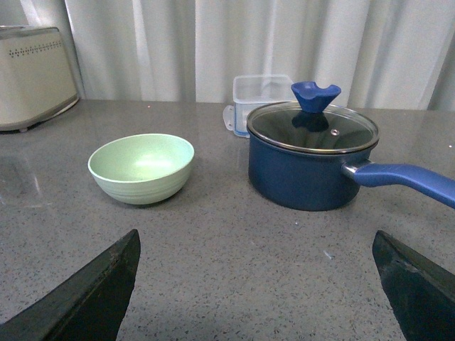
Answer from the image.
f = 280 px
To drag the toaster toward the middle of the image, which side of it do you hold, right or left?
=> right
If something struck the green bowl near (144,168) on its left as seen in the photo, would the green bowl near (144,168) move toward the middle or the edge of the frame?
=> the middle
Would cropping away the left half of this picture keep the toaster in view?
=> no
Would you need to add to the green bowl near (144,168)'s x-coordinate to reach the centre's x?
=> yes
